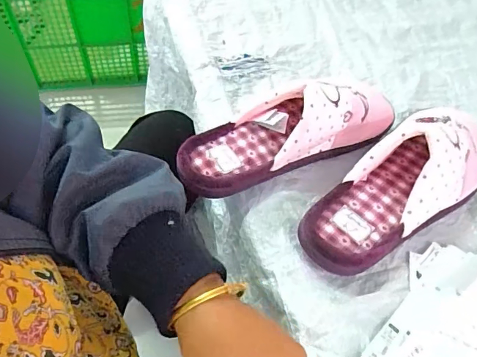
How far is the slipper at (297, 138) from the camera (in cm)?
43.9
